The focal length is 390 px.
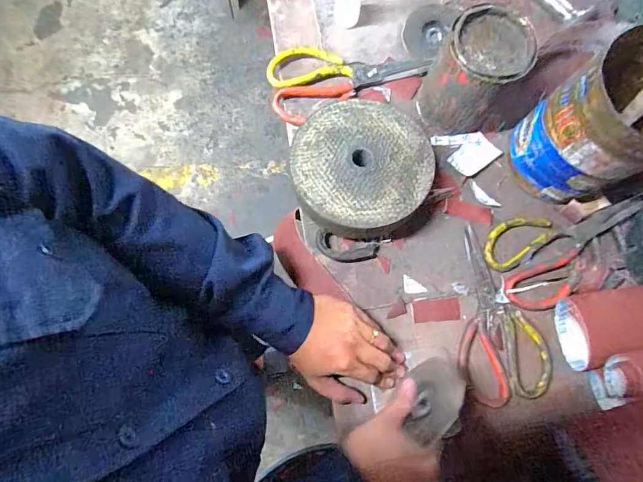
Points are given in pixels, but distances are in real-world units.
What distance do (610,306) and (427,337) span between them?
0.692 ft

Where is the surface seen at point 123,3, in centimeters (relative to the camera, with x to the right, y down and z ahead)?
(-83.8, -100.6, 165.6)

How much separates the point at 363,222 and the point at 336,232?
0.185ft

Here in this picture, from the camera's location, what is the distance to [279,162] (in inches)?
58.52

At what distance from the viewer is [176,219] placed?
1.168 feet

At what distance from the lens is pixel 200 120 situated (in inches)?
59.62

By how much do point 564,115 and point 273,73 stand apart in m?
0.350

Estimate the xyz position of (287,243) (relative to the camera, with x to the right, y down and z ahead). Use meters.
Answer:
(-0.044, 0.003, 0.512)

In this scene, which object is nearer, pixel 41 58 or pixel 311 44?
pixel 311 44

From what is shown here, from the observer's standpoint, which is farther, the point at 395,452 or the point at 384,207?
the point at 384,207

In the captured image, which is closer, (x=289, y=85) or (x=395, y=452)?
(x=395, y=452)

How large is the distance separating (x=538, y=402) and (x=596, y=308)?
129mm

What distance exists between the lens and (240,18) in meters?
1.660

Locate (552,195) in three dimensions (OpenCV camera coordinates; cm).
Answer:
(29.0, -5.8, 49.0)

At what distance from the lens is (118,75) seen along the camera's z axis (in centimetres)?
156.6

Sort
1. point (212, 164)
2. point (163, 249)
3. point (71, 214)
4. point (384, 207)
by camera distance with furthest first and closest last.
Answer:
point (212, 164) > point (384, 207) > point (163, 249) > point (71, 214)

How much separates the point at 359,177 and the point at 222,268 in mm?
185

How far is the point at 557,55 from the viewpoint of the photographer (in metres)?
0.554

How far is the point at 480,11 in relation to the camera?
42.7cm

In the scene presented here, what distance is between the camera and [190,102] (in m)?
1.535

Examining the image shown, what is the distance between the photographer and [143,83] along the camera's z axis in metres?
1.559

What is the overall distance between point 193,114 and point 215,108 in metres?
0.086

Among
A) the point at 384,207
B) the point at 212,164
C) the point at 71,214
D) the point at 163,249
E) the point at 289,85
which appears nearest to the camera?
the point at 71,214
